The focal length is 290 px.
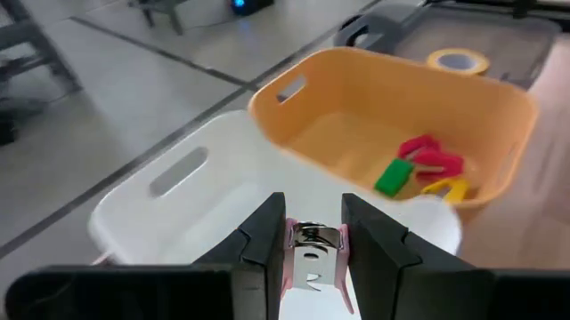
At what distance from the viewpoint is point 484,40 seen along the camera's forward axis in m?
0.45

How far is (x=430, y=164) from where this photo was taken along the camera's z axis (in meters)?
0.26

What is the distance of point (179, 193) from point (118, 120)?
6.988ft

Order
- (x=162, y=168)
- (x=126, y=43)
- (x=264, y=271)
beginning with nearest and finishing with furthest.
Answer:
(x=264, y=271) → (x=162, y=168) → (x=126, y=43)

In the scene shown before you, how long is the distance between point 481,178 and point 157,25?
377.9cm

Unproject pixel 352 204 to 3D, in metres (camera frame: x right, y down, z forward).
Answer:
(0.021, 0.014, 0.092)

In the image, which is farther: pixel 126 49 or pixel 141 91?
pixel 126 49

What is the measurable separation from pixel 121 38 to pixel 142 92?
138.2 centimetres

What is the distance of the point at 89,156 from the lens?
1.79m

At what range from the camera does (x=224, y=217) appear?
26.7 cm

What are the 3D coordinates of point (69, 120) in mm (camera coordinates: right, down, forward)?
(-1605, -310, 2100)

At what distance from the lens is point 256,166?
0.28 metres

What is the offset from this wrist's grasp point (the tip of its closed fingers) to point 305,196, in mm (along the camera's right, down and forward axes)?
(5, 10, 140)

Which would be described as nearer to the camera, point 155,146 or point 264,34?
point 155,146

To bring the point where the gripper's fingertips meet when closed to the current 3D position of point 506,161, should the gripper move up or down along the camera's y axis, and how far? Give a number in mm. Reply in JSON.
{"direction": "up", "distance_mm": 20}

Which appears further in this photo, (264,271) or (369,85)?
(369,85)

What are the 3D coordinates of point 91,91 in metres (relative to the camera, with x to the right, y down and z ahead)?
(-1.618, -0.592, 2.361)

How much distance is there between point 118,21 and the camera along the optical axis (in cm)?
350.0

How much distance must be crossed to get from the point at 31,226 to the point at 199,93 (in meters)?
1.27

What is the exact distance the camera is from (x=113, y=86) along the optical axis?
93.81 inches

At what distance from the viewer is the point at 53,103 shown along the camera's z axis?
2286mm

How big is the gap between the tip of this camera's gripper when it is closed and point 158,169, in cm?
15.6

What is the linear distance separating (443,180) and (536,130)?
0.498 ft

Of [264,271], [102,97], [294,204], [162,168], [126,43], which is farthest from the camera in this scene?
[126,43]

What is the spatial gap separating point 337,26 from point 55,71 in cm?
243.3

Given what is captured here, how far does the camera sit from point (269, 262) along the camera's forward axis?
0.227ft

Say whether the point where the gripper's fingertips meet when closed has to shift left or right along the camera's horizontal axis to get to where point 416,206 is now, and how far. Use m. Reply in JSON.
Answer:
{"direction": "right", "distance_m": 0.069}
